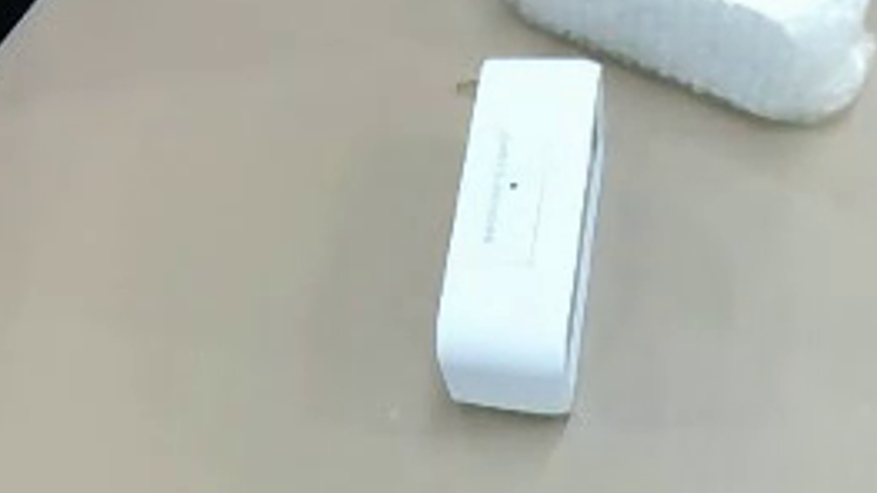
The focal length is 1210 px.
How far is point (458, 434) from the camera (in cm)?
48.9
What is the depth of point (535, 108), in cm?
45.6
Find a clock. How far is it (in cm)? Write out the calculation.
Position in the image: (521, 234)
Opposite edges: (501, 410), (537, 59)
Apparent size = sqrt((537 - 501)**2 + (410 - 59)**2) = 353 px
Physical size ~ 14.0 cm
Distance from the camera = focal length * physical size / apparent size = 1210 * 14.0 / 353 = 48.0 cm
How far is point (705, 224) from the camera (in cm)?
50.7
